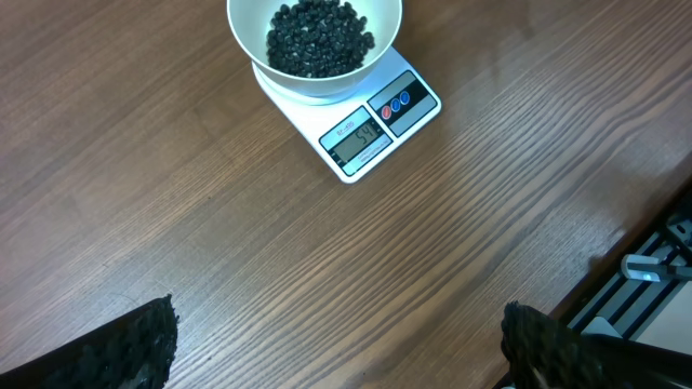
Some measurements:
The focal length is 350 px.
The white bowl at 314,88 lies to the gripper's left.
Depth-wise, along the approach, the display at 363,135 lies in front of the fingers by twelve inches.
The approach depth from the fingertips to the white bowl at 314,88 is about eleven inches.
